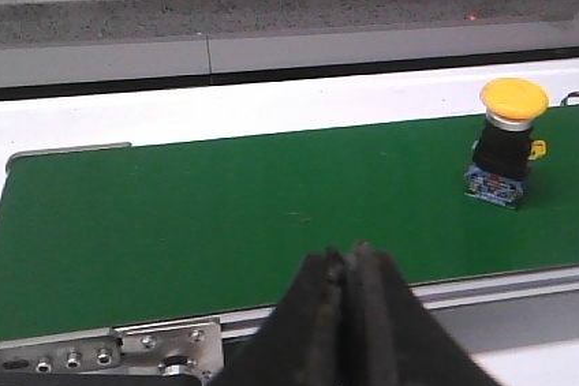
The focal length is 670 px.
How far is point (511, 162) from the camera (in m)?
0.400
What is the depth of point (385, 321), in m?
0.089
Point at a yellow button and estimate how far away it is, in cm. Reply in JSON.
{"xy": [514, 98], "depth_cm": 38.7}
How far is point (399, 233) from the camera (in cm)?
39.6
